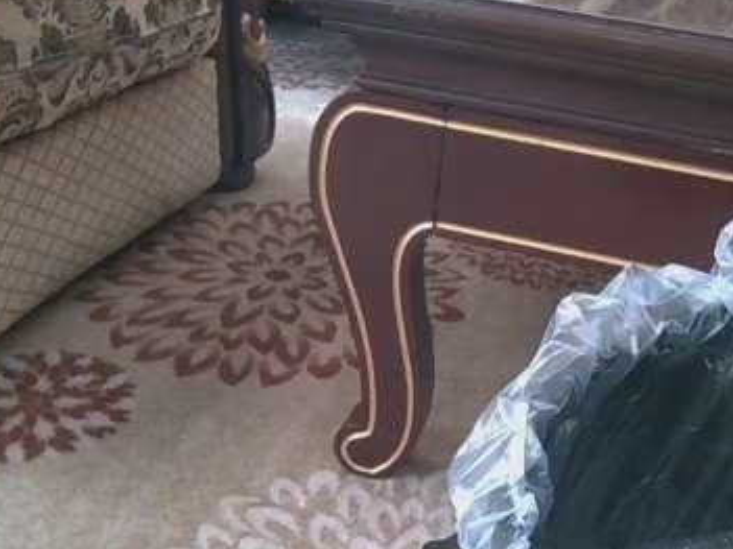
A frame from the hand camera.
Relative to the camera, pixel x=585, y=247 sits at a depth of 70.4 centimetres.
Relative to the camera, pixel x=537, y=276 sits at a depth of 135.7 centimetres.
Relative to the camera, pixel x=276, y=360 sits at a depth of 110.3 centimetres.
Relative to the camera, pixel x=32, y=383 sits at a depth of 102.7 centimetres.
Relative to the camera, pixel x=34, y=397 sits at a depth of 100.3 centimetres.
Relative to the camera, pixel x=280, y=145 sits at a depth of 182.7 centimetres.
